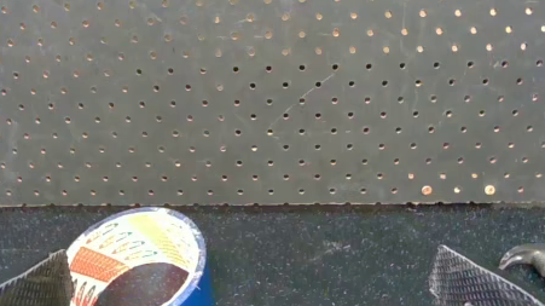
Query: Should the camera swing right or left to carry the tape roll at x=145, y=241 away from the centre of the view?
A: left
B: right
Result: B
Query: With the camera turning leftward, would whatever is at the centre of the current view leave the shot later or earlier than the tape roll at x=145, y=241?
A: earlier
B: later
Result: A
